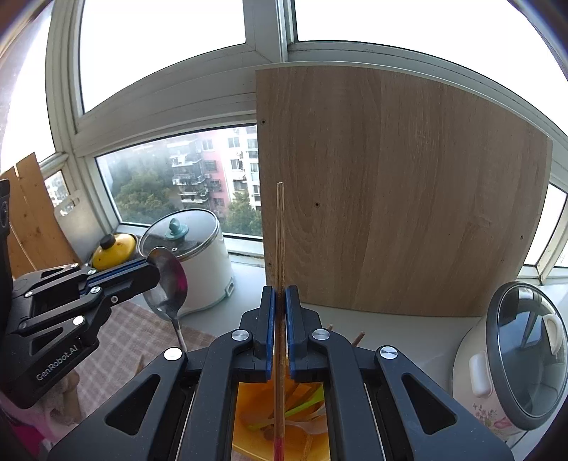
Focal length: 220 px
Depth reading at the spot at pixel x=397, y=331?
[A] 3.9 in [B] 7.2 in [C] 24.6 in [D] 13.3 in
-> D
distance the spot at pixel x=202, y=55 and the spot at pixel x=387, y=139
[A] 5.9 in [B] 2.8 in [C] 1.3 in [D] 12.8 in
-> D
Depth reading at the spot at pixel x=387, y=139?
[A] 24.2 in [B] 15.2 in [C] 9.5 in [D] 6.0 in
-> C
